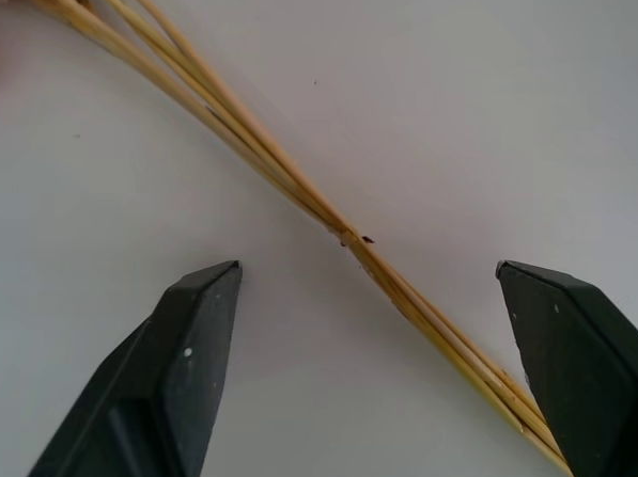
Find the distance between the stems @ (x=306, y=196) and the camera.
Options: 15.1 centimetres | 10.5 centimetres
10.5 centimetres
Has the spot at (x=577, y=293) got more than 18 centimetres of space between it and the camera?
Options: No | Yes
No
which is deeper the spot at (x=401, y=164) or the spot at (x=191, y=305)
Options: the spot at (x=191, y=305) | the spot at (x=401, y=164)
the spot at (x=401, y=164)
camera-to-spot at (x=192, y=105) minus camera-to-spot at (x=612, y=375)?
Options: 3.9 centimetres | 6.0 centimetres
3.9 centimetres
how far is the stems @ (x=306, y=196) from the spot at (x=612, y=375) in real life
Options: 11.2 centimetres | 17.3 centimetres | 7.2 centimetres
7.2 centimetres
